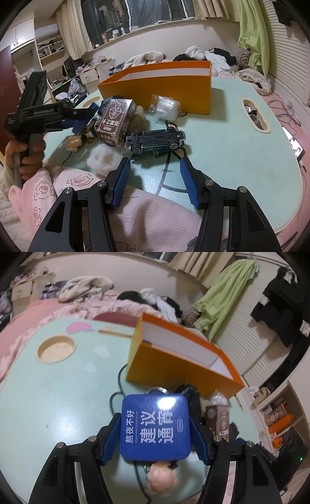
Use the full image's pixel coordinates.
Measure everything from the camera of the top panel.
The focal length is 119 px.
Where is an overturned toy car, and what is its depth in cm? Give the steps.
Location: (155, 141)
Opposite edges: (130, 151), (182, 130)
Apparent size = sqrt((182 - 130)**2 + (151 - 130)**2) = 56 px
Real size ~ 6.3 cm
Depth = focal length * real size / apparent size = 119 * 6.3 / 56 = 13.4 cm
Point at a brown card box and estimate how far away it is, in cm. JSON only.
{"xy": [114, 120], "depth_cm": 14.5}
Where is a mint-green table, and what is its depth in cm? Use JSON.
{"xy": [222, 151], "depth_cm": 12.3}
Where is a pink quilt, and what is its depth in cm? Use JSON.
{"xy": [135, 213], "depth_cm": 6.9}
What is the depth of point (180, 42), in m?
1.071
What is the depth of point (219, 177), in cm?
10.2
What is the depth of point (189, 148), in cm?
14.1
